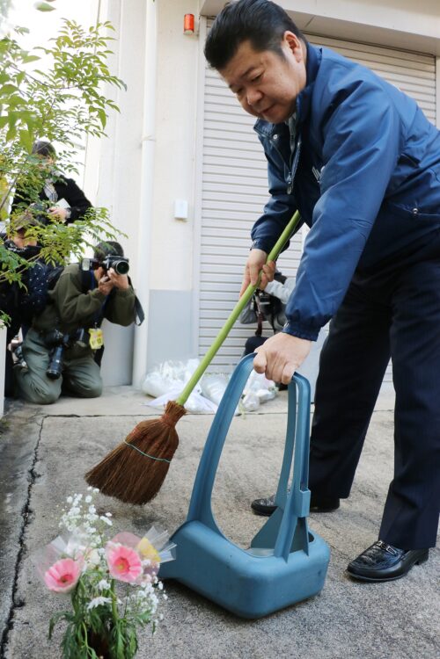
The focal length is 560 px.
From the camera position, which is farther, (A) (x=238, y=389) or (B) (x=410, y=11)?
(B) (x=410, y=11)

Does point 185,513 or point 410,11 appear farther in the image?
point 410,11

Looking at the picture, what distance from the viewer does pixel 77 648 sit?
0.99 m

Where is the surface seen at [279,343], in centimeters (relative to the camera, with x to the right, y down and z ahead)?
(15, 3, 144)

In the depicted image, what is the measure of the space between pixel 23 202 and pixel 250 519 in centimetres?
147

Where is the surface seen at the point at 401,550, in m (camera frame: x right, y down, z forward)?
(0.56, 0.68, 1.74)

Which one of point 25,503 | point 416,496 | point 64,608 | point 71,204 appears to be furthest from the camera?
point 71,204

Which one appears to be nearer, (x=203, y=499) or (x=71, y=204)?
(x=203, y=499)

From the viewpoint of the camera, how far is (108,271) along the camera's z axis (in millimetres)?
4039

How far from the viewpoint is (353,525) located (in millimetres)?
2109

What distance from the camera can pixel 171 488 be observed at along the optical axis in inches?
93.2

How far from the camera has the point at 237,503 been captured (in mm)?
2258

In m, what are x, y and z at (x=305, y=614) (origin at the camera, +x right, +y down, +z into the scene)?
(0.23, 0.77, 1.51)

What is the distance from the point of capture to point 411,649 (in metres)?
1.38

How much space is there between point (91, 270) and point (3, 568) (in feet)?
9.49

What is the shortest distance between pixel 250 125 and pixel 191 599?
430 centimetres

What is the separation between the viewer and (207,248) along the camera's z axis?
493 centimetres

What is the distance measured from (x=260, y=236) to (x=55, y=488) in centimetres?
129

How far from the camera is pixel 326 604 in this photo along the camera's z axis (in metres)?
1.57

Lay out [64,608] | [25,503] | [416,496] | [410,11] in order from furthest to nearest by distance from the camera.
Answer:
[410,11] > [25,503] > [416,496] > [64,608]

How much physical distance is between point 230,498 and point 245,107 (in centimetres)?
150

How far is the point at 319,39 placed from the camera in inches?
201

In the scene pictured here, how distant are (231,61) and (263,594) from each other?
140 cm
